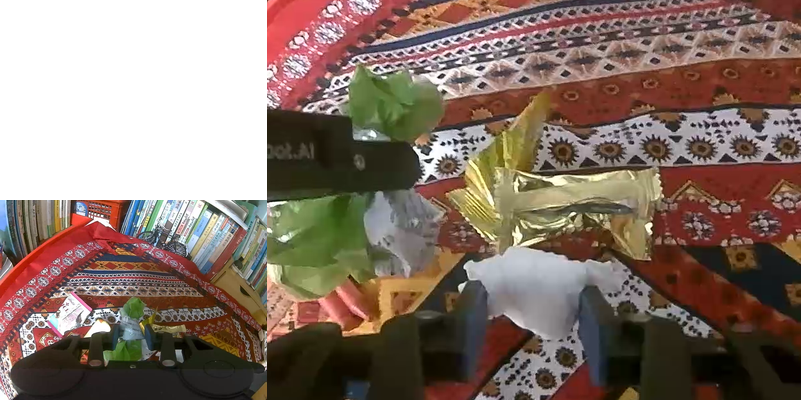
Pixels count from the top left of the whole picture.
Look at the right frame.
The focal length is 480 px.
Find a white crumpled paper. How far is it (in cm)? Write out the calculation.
Location: (538, 285)
Opposite edges: (533, 333), (547, 252)
Size in the image = √((547 − 533)² + (333 − 252)²) = 82 px
Actual size ≈ 2.6 cm
Distance = focal length × actual size / size in the image = 480 × 2.6 / 82 = 15.2 cm
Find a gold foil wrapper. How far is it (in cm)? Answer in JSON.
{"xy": [570, 201], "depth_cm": 20.8}
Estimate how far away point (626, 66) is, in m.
0.273
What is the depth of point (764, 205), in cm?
20.7
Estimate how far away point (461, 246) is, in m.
0.240
